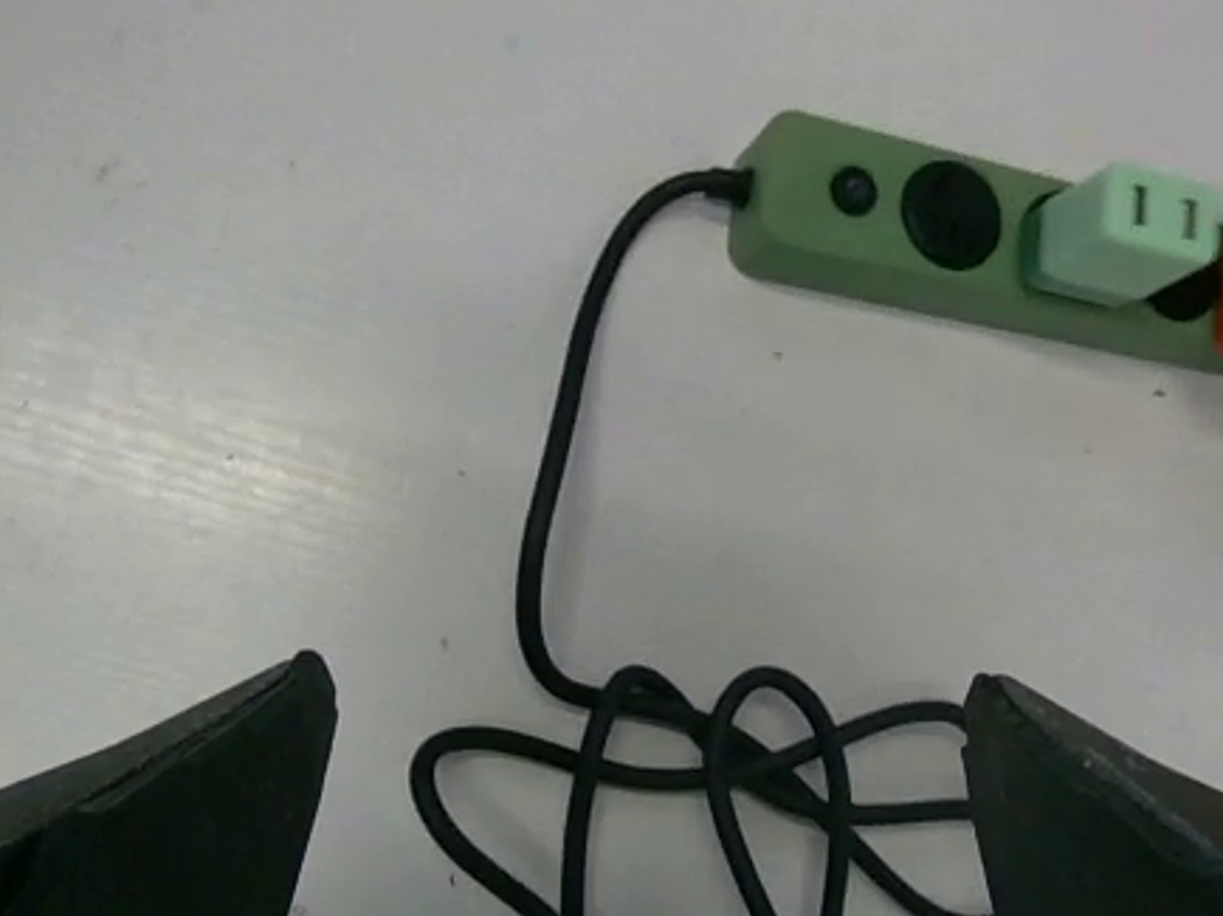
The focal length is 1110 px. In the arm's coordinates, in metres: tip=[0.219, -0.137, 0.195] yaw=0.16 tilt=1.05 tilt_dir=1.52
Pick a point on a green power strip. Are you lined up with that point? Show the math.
Green power strip: at (858, 215)
Spot straight below the gripper: (453, 697)
Error right in the picture ≈ 0.115 m
Error up in the picture ≈ 0.153 m
Picture right, in the arm's axes = (cos(yaw), sin(yaw)) = (cos(0.16), sin(0.16)) = (0.987, 0.159)
Picture up, in the arm's axes = (-sin(yaw), cos(yaw)) = (-0.159, 0.987)
Move = error right × picture right + error up × picture up = 0.115 × (0.987, 0.159) + 0.153 × (-0.159, 0.987) = (0.089, 0.169) m
New position = tip + move = (0.219, -0.137) + (0.089, 0.169) = (0.308, 0.032) m
Distance to move = √(0.089² + 0.169²) = 0.191 m
Lined up (within 0.02 m)? 0.191 ≥ 0.02, so no
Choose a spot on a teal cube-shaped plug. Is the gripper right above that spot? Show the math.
Teal cube-shaped plug: at (1128, 232)
Spot straight below the gripper: (453, 697)
Error right in the picture ≈ 0.178 m
Error up in the picture ≈ 0.137 m
Picture right, in the arm's axes = (cos(yaw), sin(yaw)) = (cos(0.16), sin(0.16)) = (0.987, 0.159)
Picture up, in the arm's axes = (-sin(yaw), cos(yaw)) = (-0.159, 0.987)
Move = error right × picture right + error up × picture up = 0.178 × (0.987, 0.159) + 0.137 × (-0.159, 0.987) = (0.154, 0.164) m
New position = tip + move = (0.219, -0.137) + (0.154, 0.164) = (0.373, 0.027) m
Distance to move = √(0.154² + 0.164²) = 0.225 m
Lined up (within 0.02 m)? 0.225 ≥ 0.02, so no
